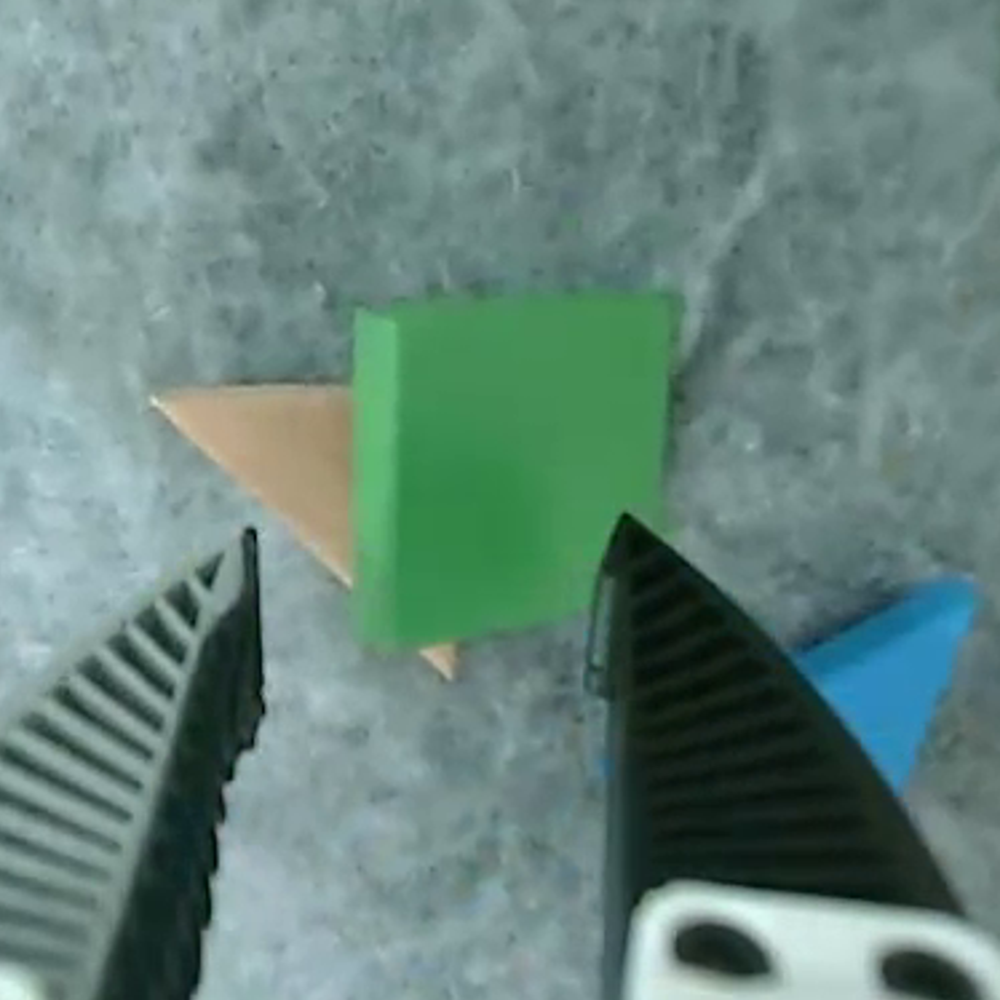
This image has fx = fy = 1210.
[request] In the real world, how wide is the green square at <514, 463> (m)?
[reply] I'd put it at 0.034 metres.
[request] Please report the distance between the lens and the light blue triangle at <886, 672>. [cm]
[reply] Close to 13.4 centimetres.
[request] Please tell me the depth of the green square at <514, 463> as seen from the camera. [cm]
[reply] Estimated at 12.4 centimetres.
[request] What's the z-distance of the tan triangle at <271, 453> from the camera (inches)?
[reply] 5.1 inches or so.
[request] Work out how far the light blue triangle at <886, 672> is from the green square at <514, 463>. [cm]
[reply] Straight line: 4.9 centimetres.
